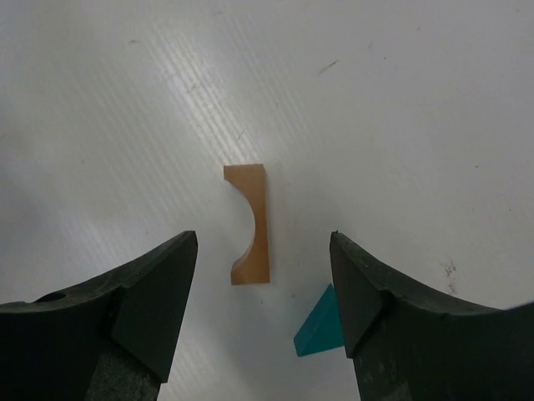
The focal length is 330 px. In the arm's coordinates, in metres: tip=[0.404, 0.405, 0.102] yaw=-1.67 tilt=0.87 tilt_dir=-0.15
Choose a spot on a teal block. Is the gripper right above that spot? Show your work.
Teal block: at (319, 334)
Spot straight below the gripper: (260, 228)
Error right in the picture ≈ 0.038 m
Error up in the picture ≈ -0.068 m
Picture right, in the arm's axes = (cos(yaw), sin(yaw)) = (cos(-1.67), sin(-1.67)) = (-0.099, -0.995)
Picture up, in the arm's axes = (-sin(yaw), cos(yaw)) = (0.995, -0.099)
Move = error right * picture right + error up * picture up = 0.038 * (-0.099, -0.995) + (-0.068) * (0.995, -0.099) = (-0.071, -0.031) m
New position = tip + move = (0.404, 0.405) + (-0.071, -0.031) = (0.333, 0.374) m
Distance to move = sqrt((-0.071)^2 + (-0.031)^2) = 0.077 m
Lined up (within 0.02 m)? 0.077 >= 0.02, so no
